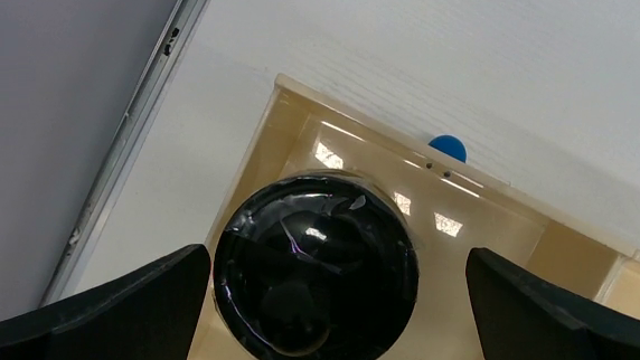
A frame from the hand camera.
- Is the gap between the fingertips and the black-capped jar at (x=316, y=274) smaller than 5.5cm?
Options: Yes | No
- Yes
